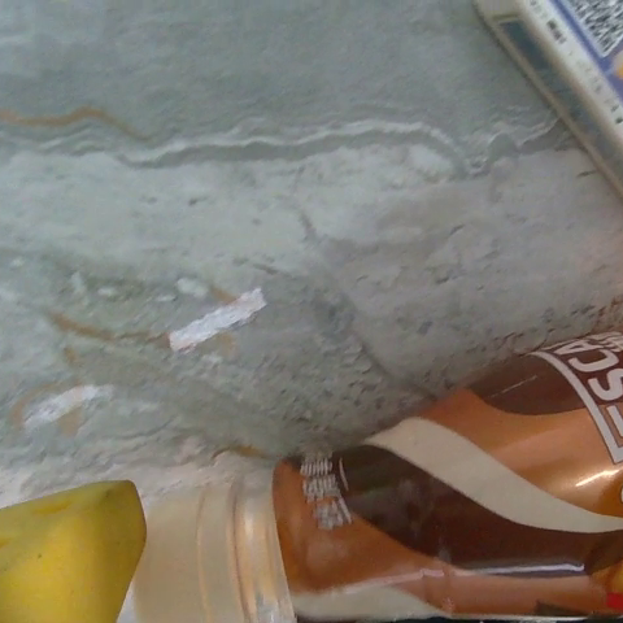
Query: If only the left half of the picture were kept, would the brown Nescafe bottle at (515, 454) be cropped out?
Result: Yes
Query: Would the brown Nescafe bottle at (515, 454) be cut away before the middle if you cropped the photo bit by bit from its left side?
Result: No
